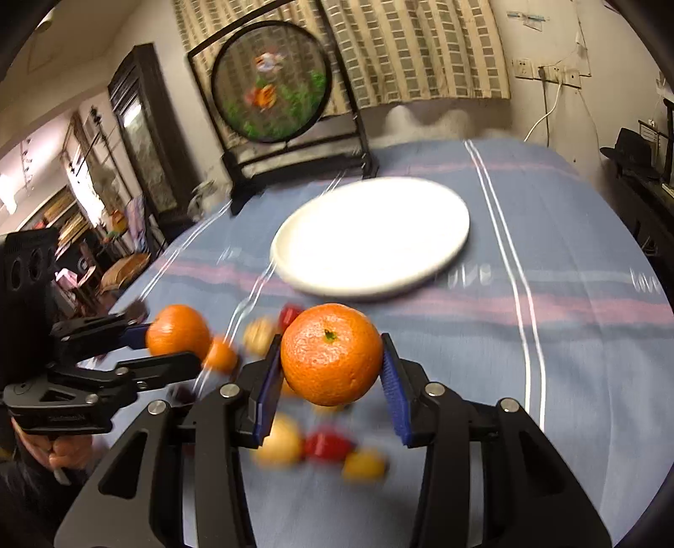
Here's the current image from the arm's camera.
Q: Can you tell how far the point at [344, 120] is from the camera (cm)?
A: It's about 103.2 centimetres away.
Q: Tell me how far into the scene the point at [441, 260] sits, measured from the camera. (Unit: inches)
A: I'd estimate 9.0 inches.
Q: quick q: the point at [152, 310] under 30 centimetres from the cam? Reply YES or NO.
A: NO
